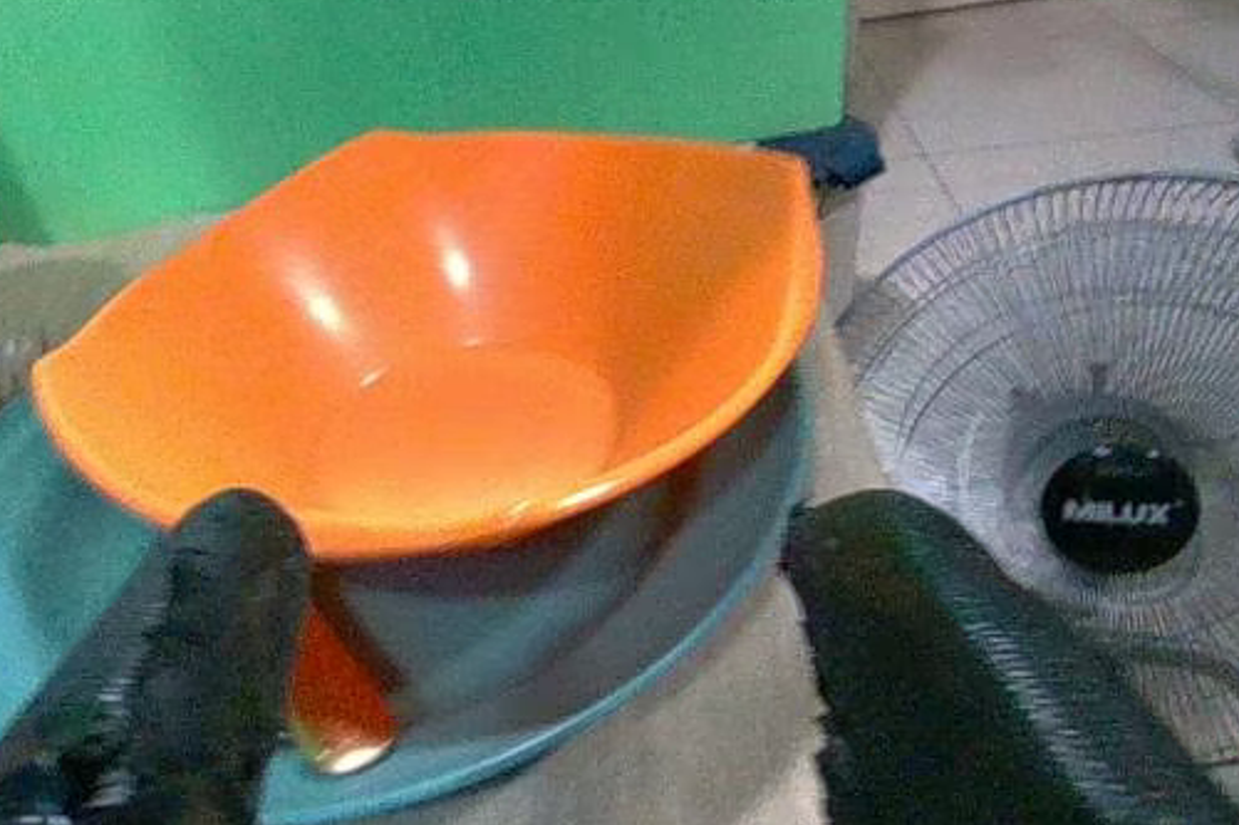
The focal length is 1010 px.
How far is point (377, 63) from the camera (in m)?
0.425
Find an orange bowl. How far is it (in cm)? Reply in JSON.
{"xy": [447, 340], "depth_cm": 31.0}
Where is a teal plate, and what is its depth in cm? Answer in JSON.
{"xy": [18, 561], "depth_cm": 26.0}
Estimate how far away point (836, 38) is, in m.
0.406
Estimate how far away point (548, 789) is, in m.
0.201
